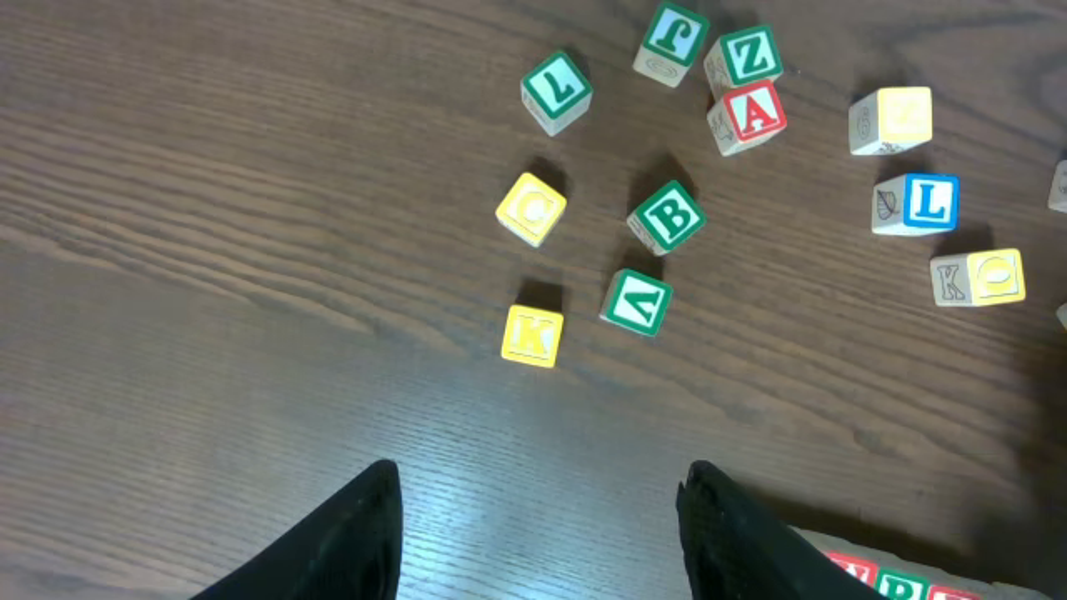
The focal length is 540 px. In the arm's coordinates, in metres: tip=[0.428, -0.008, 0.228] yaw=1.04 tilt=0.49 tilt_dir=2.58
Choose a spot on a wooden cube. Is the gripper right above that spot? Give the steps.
Wooden cube: pixel (669, 50)
Where the gripper would land: (527, 368)
Offset right in the image ≈ 0.076 m
Offset up in the image ≈ 0.180 m
Image right, in the arm's axes = (cos(yaw), sin(yaw)) = (cos(1.04), sin(1.04)) = (0.506, 0.862)
Image up, in the arm's axes = (-sin(yaw), cos(yaw)) = (-0.862, 0.506)
Move = offset right * image right + offset up * image up = 0.076 * (0.506, 0.862) + 0.180 * (-0.862, 0.506) = (-0.117, 0.157) m
Target = tip + move = (0.428, -0.008) + (-0.117, 0.157) = (0.311, 0.149) m
Distance to move = sqrt((-0.117)^2 + 0.157^2) = 0.196 m
Lined up (within 0.02 m)? 0.196 >= 0.02, so no
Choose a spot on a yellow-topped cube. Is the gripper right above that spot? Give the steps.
Yellow-topped cube: pixel (536, 325)
Where the gripper would land: (527, 368)
Offset right in the image ≈ 0.004 m
Offset up in the image ≈ 0.027 m
Image right, in the arm's axes = (cos(yaw), sin(yaw)) = (cos(1.04), sin(1.04)) = (0.506, 0.862)
Image up, in the arm's axes = (-sin(yaw), cos(yaw)) = (-0.862, 0.506)
Move = offset right * image right + offset up * image up = 0.004 * (0.506, 0.862) + 0.027 * (-0.862, 0.506) = (-0.021, 0.017) m
Target = tip + move = (0.428, -0.008) + (-0.021, 0.017) = (0.407, 0.009) m
Distance to move = sqrt((-0.021)^2 + 0.017^2) = 0.027 m
Lined up (within 0.02 m)? 0.027 >= 0.02, so no
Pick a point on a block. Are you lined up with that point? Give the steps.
Block: pixel (891, 117)
Where the gripper would land: (527, 368)
Offset right in the image ≈ 0.201 m
Offset up in the image ≈ 0.144 m
Image right, in the arm's axes = (cos(yaw), sin(yaw)) = (cos(1.04), sin(1.04)) = (0.506, 0.862)
Image up, in the arm's axes = (-sin(yaw), cos(yaw)) = (-0.862, 0.506)
Move = offset right * image right + offset up * image up = 0.201 * (0.506, 0.862) + 0.144 * (-0.862, 0.506) = (-0.022, 0.246) m
Target = tip + move = (0.428, -0.008) + (-0.022, 0.246) = (0.406, 0.238) m
Distance to move = sqrt((-0.022)^2 + 0.246^2) = 0.247 m
Lined up (within 0.02 m)? 0.247 >= 0.02, so no
